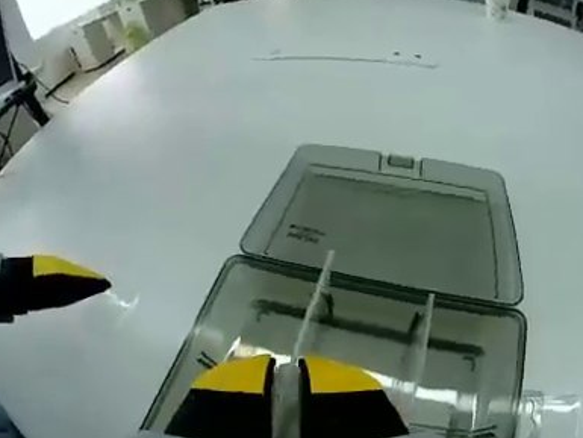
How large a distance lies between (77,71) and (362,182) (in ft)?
16.38

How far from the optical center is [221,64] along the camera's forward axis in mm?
500

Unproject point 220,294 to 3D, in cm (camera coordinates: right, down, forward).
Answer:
(-3.8, 4.1, 16.5)

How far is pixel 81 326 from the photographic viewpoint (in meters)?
0.20

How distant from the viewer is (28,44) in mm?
2687

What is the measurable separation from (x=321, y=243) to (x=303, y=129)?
16.5 cm

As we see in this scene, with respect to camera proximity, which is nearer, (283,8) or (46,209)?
(46,209)

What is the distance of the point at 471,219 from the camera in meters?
0.19

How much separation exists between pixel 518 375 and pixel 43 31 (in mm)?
5146

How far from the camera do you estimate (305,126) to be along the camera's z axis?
327 mm

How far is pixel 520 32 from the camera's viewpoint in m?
0.50

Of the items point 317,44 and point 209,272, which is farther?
point 317,44

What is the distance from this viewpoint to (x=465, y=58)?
1.331ft

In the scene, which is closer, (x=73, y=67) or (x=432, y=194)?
(x=432, y=194)

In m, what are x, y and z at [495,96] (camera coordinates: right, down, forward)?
(0.264, -0.154, 0.326)

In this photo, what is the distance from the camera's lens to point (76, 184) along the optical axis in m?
0.34

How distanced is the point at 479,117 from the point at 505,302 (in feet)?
0.81
